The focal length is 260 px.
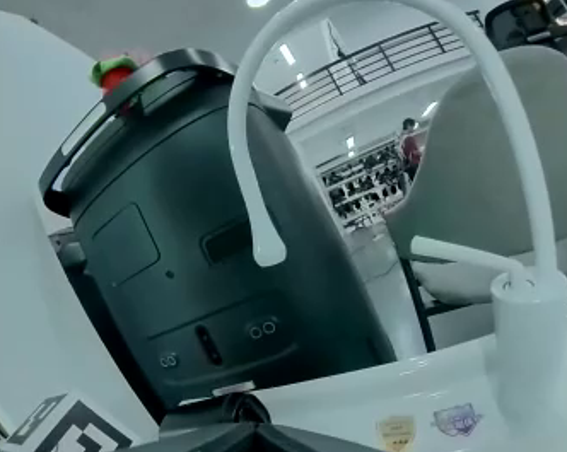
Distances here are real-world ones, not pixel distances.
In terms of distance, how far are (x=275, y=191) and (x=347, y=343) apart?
0.296 meters

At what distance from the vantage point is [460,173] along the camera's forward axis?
34.5cm

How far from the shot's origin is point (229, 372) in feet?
1.408

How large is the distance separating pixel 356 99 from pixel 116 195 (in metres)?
6.384

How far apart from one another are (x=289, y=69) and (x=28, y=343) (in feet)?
22.396

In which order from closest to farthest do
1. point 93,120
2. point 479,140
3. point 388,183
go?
point 479,140, point 93,120, point 388,183

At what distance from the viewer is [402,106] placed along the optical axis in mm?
5661

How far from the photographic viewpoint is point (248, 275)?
0.419 meters

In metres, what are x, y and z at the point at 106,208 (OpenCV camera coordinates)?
(-0.356, -0.051, 0.469)

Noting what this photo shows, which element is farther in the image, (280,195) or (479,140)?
(280,195)

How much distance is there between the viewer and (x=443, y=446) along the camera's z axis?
5.78 inches

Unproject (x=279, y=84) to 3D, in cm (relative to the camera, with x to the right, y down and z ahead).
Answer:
(-6.4, -337.4, 606.4)

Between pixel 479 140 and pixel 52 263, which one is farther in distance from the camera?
pixel 52 263

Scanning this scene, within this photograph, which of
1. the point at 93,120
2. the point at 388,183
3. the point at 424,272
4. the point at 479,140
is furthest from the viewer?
the point at 388,183

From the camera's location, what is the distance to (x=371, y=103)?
5797mm

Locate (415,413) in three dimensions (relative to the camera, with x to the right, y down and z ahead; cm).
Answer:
(13.1, 16.8, 18.7)

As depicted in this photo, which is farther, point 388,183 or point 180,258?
point 388,183

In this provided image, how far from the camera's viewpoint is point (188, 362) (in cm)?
44.7

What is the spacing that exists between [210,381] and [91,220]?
0.433 metres

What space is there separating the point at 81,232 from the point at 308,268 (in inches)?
20.34

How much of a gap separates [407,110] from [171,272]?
6.601 metres

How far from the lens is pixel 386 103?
573.0cm

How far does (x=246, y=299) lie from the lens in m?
0.420
